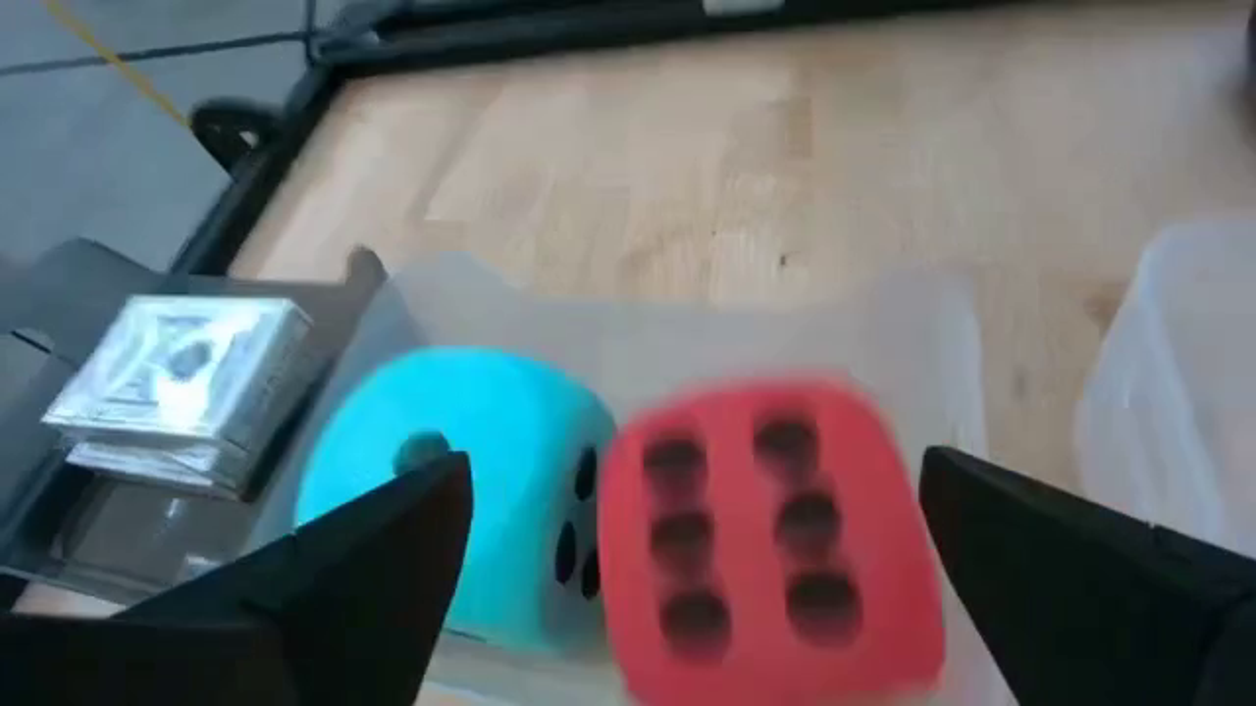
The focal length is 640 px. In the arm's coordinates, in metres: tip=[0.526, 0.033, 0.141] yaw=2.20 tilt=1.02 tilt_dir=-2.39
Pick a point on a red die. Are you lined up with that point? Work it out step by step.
Red die: at (774, 605)
Going straight down, the gripper lands at: (718, 569)
Offset right in the image: about 0.011 m
Offset up in the image: about -0.008 m
Image right, in the arm's axes = (cos(yaw), sin(yaw)) = (cos(2.20), sin(2.20)) = (-0.589, 0.808)
Image up, in the arm's axes = (-sin(yaw), cos(yaw)) = (-0.808, -0.589)
Move = offset right * image right + offset up * image up = 0.011 * (-0.589, 0.808) + (-0.008) * (-0.808, -0.589) = (0.000, 0.014) m
Goal = tip + move = (0.526, 0.033) + (0.000, 0.014) = (0.526, 0.047) m
Distance to move = sqrt(0.000^2 + 0.014^2) = 0.014 m
Lined up (within 0.02 m)? 0.014 < 0.02, so yes
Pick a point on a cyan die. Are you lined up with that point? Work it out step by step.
Cyan die: at (513, 412)
Going straight down, the gripper lands at: (718, 569)
Offset right in the image: about -0.055 m
Offset up in the image: about 0.047 m
Image right, in the arm's axes = (cos(yaw), sin(yaw)) = (cos(2.20), sin(2.20)) = (-0.589, 0.808)
Image up, in the arm's axes = (-sin(yaw), cos(yaw)) = (-0.808, -0.589)
Move = offset right * image right + offset up * image up = -0.055 * (-0.589, 0.808) + 0.047 * (-0.808, -0.589) = (-0.006, -0.072) m
Goal = tip + move = (0.526, 0.033) + (-0.006, -0.072) = (0.520, -0.039) m
Distance to move = sqrt((-0.006)^2 + (-0.072)^2) = 0.072 m
Lined up (within 0.02 m)? 0.072 >= 0.02, so no
